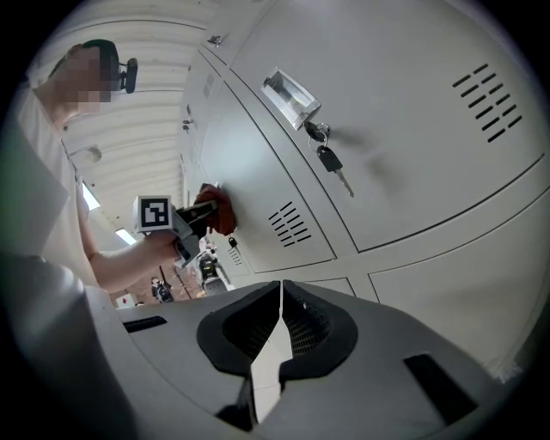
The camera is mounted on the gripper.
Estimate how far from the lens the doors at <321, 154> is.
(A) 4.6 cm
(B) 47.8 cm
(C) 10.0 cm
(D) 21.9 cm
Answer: C
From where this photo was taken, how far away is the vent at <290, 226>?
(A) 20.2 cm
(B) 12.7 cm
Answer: A
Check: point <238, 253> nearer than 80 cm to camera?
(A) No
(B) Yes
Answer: B
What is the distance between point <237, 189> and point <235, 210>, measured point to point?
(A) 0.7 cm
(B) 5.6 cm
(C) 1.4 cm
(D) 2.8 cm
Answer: B
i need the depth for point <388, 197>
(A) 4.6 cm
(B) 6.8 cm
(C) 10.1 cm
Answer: C
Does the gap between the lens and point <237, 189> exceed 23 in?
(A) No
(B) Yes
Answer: A
